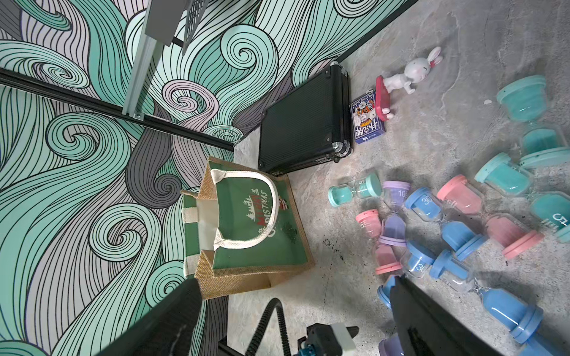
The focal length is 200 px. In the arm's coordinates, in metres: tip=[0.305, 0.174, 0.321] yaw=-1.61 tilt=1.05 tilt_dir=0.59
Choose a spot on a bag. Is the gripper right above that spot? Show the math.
Bag: at (226, 265)
Spot straight below the gripper: (437, 261)
Error right in the image: about -0.279 m
Error up in the image: about -0.013 m
Image right, in the arm's axes = (cos(yaw), sin(yaw)) = (cos(-1.61), sin(-1.61)) = (-0.039, -0.999)
Image up, in the arm's axes = (-sin(yaw), cos(yaw)) = (0.999, -0.039)
Move = error right * image right + error up * image up = -0.279 * (-0.039, -0.999) + (-0.013) * (0.999, -0.039) = (-0.002, 0.279) m
New position = tip + move = (0.305, 0.174) + (-0.002, 0.279) = (0.303, 0.453) m
Distance to move = sqrt((-0.002)^2 + 0.279^2) = 0.279 m
Lined up (within 0.02 m)? 0.279 >= 0.02, so no
